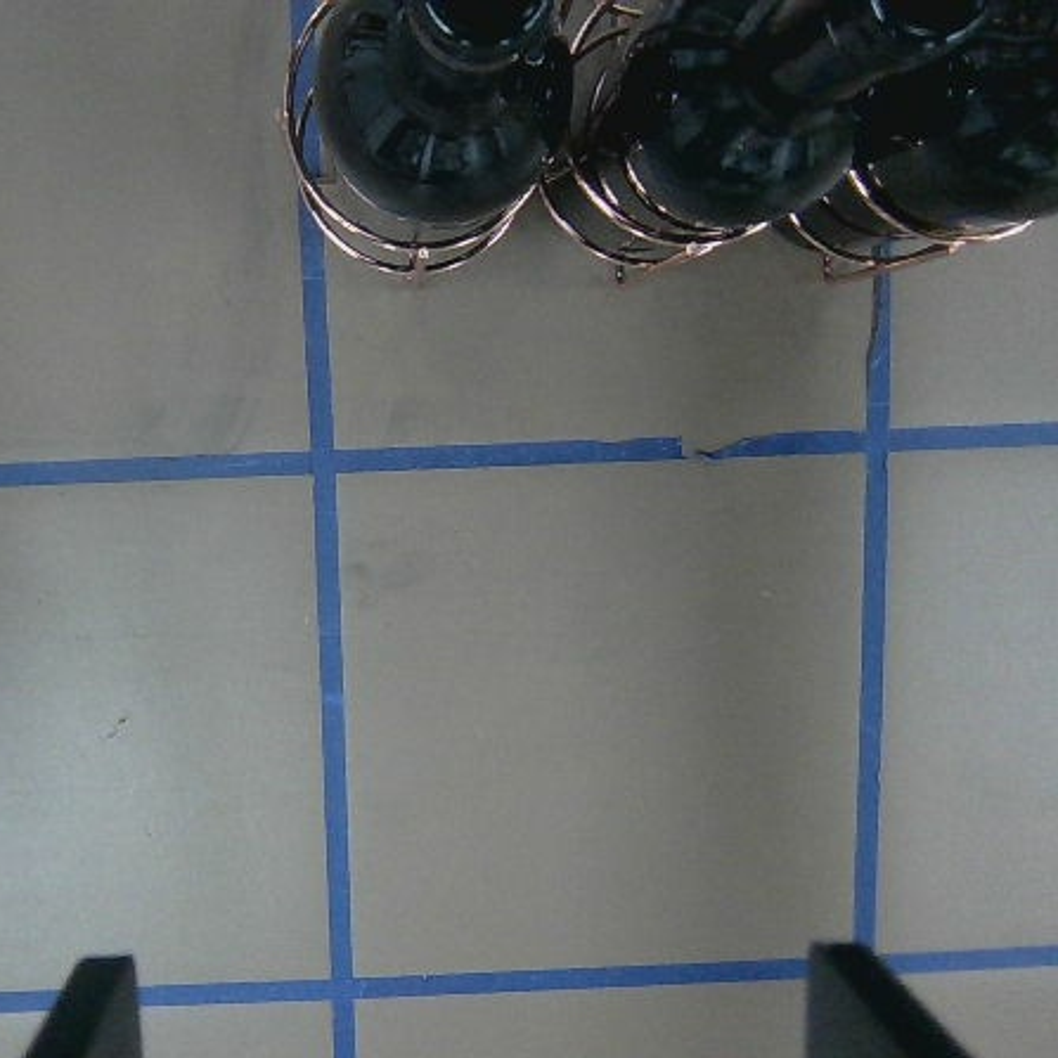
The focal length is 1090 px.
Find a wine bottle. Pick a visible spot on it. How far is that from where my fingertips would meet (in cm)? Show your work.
Where the fingertips would meet: at (466, 972), depth ≈ 16.0 cm
Wine bottle: at (443, 95), depth ≈ 25.9 cm
Forward = object depth − fingertip depth = 25.9 − 16.0 = 9.9 cm
Right of the fingertips ≈ 0.1 cm
Down from the fingertips ≈ -17.0 cm
Distance = √(forward² + right² + down²) = √(9.9² + 0.1² + (-17.0)²) = 19.7 cm
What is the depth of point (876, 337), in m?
0.461
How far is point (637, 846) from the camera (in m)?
0.490
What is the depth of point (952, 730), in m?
0.484
